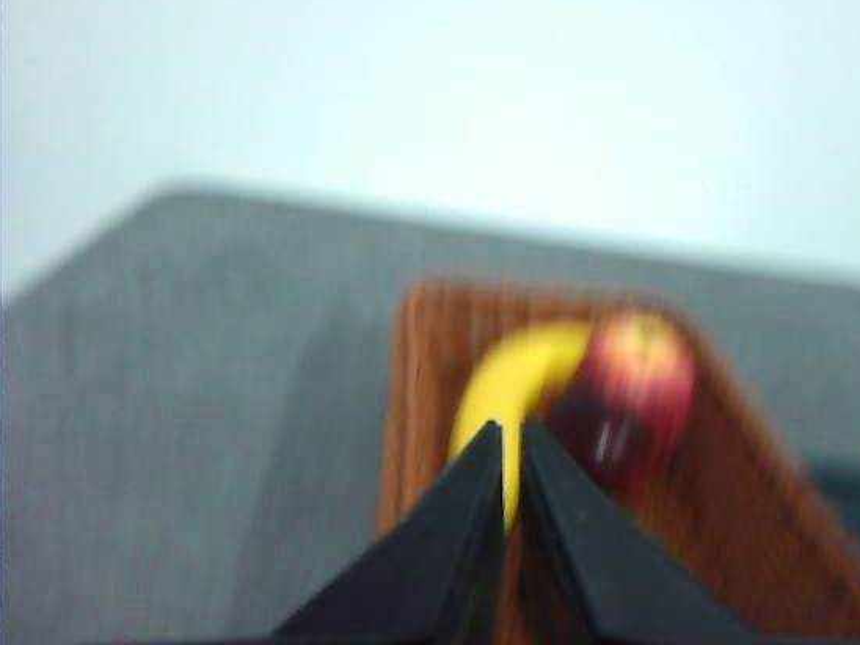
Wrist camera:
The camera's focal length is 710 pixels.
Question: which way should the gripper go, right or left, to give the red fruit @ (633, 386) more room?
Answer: Left.

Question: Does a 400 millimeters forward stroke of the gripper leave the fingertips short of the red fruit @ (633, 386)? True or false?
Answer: False.

